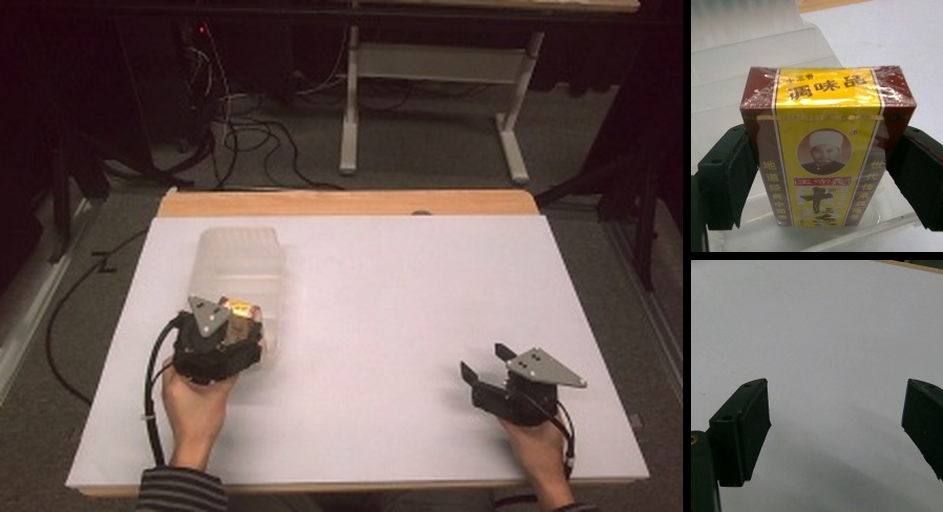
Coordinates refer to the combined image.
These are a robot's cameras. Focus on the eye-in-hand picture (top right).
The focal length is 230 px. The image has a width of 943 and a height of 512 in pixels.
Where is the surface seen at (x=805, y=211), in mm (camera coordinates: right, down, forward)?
(-7, 53, 140)

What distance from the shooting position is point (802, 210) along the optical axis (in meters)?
0.138

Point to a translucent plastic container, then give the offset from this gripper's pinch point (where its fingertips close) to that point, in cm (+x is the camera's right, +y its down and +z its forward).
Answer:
(721, 58), offset (-9.7, -7.3, 10.4)

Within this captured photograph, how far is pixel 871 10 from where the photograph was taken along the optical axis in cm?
36.7

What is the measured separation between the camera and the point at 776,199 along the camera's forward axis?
0.120 meters

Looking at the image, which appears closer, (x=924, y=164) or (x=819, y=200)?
(x=924, y=164)

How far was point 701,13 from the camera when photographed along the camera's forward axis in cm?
20.9

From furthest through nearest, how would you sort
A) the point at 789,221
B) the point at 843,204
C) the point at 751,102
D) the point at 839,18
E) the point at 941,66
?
the point at 839,18
the point at 941,66
the point at 789,221
the point at 843,204
the point at 751,102

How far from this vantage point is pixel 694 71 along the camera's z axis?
21.3 centimetres

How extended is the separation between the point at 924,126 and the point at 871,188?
5.71 inches

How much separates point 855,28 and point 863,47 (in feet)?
0.156

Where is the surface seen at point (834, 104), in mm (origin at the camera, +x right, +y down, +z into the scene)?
(5, -7, 73)

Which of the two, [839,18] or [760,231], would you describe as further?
[839,18]

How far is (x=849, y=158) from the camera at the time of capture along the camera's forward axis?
0.091m

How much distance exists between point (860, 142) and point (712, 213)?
0.055 meters

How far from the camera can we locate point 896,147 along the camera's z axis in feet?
0.300

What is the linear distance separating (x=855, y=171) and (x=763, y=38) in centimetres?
17.1

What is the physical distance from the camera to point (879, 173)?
100 mm
